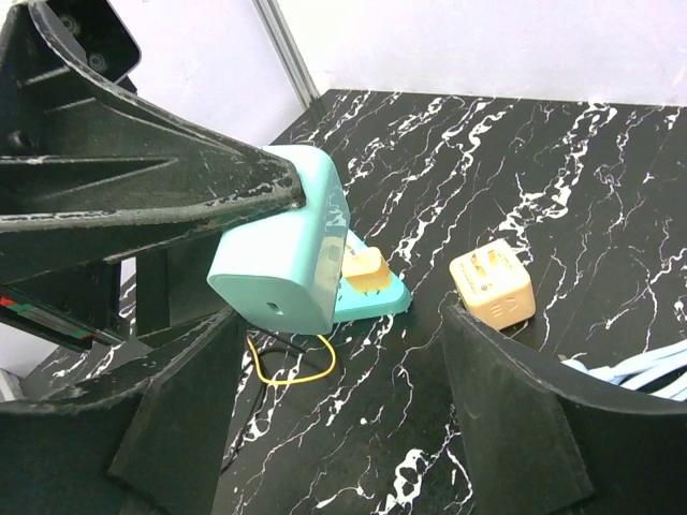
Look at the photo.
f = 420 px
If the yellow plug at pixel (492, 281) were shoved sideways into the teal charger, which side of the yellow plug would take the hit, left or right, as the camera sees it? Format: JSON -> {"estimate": "left"}
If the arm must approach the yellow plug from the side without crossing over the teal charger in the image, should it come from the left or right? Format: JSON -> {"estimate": "right"}
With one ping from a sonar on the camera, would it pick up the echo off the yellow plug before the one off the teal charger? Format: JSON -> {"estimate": "no"}
